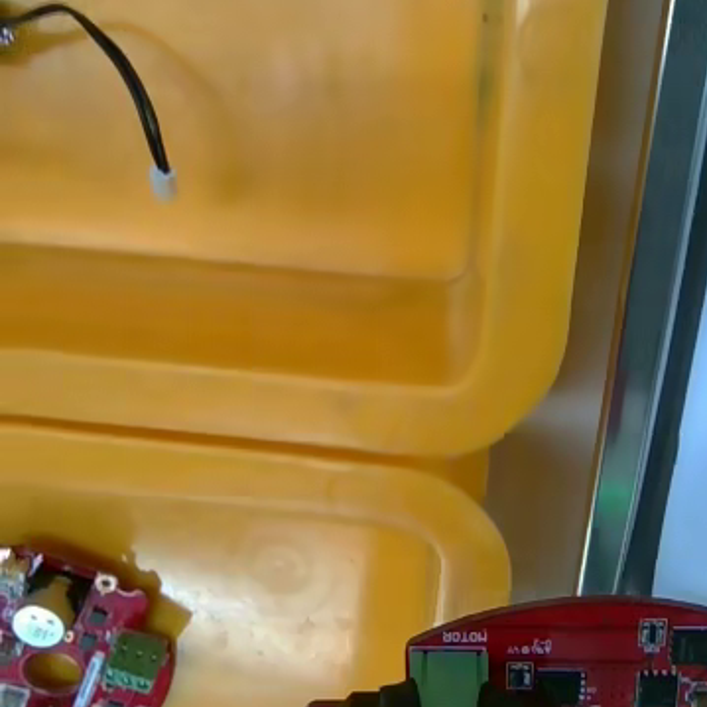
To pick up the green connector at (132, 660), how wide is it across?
1.6 centimetres
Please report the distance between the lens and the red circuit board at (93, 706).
26.1 centimetres
